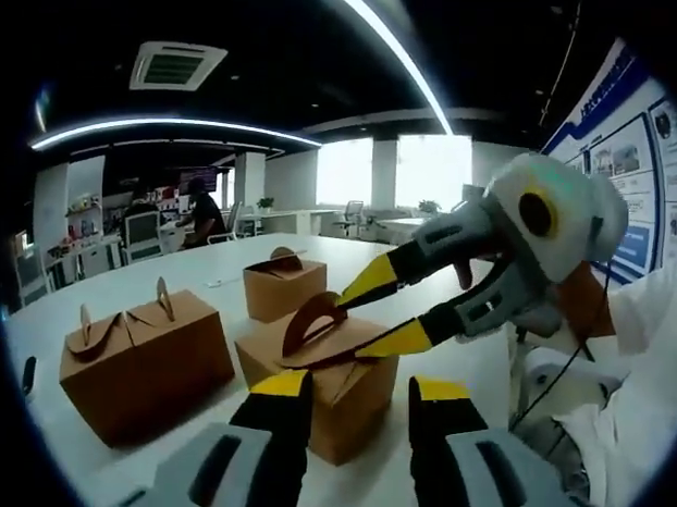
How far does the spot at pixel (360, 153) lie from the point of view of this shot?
15.7 ft
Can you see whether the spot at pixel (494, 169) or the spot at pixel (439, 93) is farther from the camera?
the spot at pixel (494, 169)
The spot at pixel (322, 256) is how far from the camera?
2.5 ft
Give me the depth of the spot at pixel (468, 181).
12.3 ft
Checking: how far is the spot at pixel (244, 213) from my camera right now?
13.8 ft
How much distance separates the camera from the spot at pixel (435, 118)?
11.0 ft
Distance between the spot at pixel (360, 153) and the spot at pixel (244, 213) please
9.1 ft
